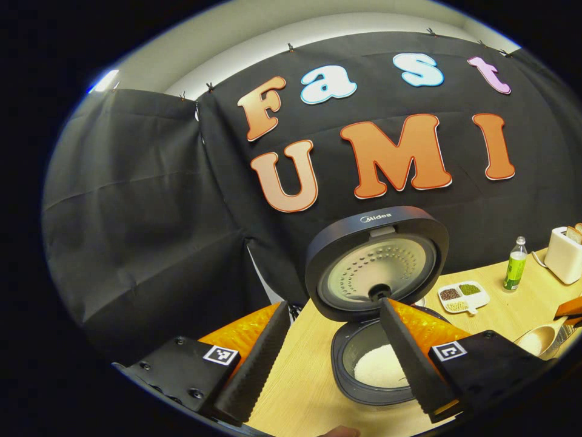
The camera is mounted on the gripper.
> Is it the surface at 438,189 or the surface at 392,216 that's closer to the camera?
The surface at 392,216.
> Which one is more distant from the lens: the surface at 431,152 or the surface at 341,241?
The surface at 431,152.
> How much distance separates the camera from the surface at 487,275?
Approx. 398 mm.
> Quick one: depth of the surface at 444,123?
Approx. 436 mm.
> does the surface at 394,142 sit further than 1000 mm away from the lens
No.
